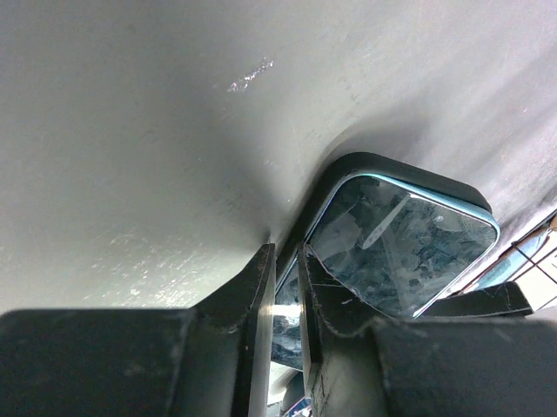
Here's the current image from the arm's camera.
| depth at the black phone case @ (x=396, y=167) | 13.8 cm |
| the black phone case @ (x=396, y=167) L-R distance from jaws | Right by 4.5 cm |
